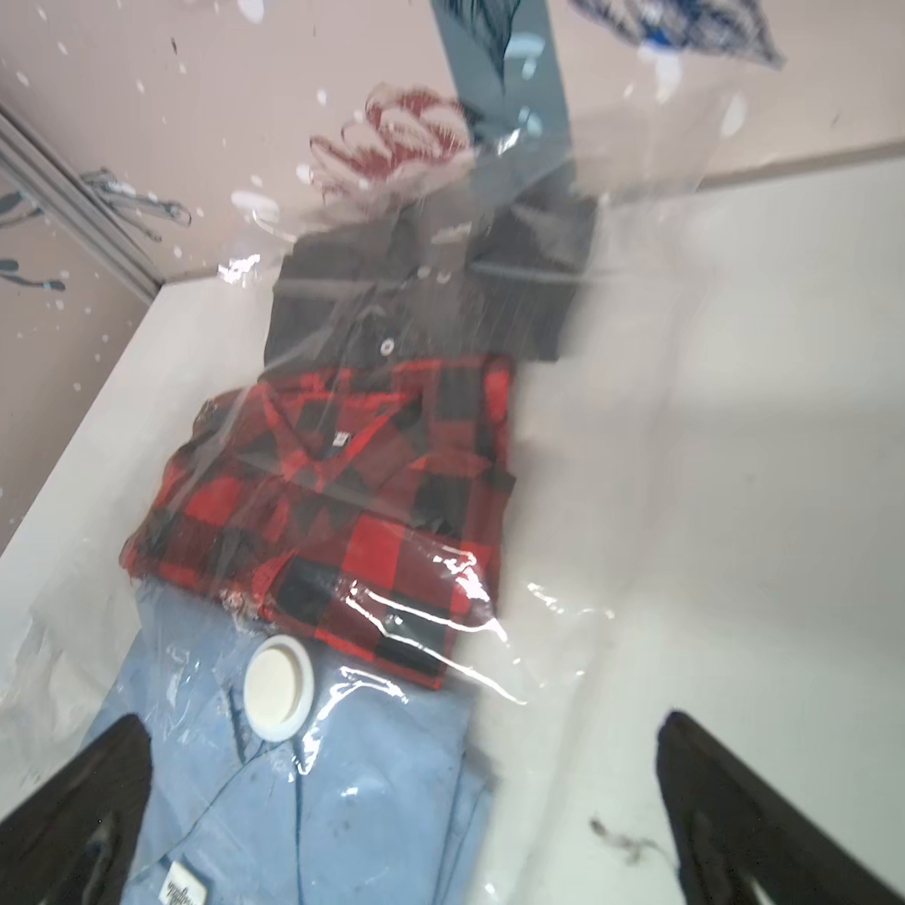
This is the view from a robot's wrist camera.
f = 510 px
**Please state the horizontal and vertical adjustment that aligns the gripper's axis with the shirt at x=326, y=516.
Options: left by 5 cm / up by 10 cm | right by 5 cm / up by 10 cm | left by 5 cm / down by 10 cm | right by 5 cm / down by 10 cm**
left by 5 cm / down by 10 cm

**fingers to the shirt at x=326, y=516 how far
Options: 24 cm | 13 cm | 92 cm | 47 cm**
24 cm

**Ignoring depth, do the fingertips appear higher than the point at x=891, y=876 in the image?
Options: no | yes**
yes

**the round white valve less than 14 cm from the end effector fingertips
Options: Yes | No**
No

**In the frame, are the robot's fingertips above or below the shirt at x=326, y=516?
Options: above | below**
below

